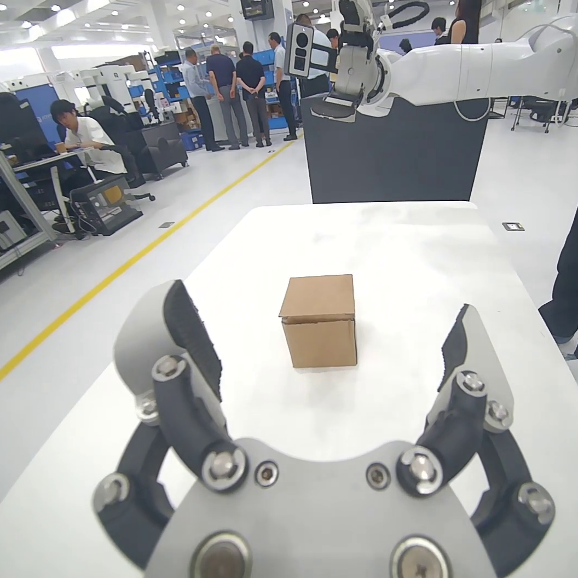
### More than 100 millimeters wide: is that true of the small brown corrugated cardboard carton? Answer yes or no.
No

